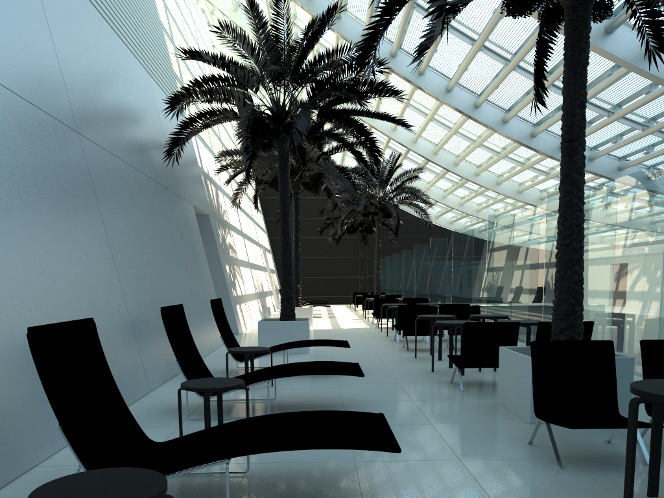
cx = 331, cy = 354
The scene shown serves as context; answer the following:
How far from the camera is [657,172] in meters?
6.26

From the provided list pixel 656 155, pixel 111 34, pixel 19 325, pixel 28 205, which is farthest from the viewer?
pixel 656 155

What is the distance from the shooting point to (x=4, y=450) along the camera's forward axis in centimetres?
399

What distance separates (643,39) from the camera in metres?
7.15

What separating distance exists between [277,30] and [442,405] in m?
7.59

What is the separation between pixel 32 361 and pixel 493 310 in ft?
28.1

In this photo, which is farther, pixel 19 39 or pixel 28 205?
pixel 19 39

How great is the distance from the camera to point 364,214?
80.1 feet

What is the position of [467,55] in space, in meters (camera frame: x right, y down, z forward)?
(3.44, -7.60, 14.38)

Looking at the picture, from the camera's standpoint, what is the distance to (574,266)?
19.0 ft

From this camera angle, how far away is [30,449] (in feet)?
14.1

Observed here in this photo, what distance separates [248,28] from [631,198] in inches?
786

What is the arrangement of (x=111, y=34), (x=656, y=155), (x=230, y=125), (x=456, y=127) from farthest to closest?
(x=230, y=125), (x=456, y=127), (x=656, y=155), (x=111, y=34)

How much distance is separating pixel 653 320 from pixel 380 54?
43.9 ft

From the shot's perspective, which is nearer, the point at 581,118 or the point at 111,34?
the point at 581,118

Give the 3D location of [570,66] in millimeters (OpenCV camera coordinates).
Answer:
(2372, -2857, 5613)

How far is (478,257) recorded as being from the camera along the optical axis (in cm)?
1326

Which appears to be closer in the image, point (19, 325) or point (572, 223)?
point (19, 325)

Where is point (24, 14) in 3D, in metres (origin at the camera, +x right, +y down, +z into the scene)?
(-3.31, -3.66, 6.09)

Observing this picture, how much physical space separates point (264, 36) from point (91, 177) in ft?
16.0

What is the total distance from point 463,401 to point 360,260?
2683 cm

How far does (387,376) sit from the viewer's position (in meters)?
8.35

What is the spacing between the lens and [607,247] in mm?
7337
